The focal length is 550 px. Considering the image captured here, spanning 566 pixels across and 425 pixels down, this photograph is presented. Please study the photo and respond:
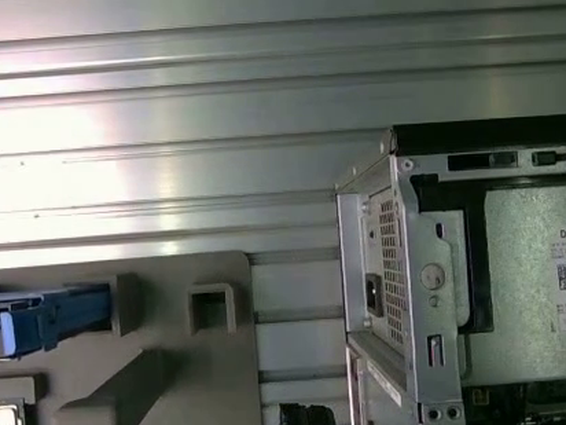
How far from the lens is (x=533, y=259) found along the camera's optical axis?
0.215 m

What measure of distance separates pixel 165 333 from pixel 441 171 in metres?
0.228

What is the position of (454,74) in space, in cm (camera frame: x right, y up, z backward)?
(11.9, 9.6, -38.4)

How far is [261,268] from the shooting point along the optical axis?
0.370m

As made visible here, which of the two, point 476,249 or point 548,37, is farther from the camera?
point 548,37

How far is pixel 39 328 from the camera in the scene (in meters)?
0.215

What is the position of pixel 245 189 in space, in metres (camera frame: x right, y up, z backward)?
(-0.026, 0.016, -0.373)

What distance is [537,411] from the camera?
346 mm

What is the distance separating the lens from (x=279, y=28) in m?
0.381

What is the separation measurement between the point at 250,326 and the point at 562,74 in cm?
28.0

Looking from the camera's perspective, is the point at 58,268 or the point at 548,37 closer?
the point at 58,268

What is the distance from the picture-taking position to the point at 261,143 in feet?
1.232

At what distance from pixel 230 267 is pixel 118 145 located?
114mm

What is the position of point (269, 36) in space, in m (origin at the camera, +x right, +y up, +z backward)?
(-0.009, 0.123, -0.381)

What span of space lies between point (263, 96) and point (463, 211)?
0.681ft

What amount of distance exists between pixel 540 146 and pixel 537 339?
7.5cm

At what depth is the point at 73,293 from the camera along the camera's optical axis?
275 mm

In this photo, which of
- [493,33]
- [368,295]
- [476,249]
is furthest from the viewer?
[493,33]

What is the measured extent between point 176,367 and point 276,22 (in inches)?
9.70

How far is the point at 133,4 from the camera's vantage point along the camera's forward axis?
37.9 centimetres

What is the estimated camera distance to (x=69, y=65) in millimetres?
375

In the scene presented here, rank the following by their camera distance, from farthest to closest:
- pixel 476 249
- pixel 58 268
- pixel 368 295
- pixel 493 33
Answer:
pixel 493 33, pixel 58 268, pixel 368 295, pixel 476 249

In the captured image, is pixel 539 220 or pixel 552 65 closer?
pixel 539 220
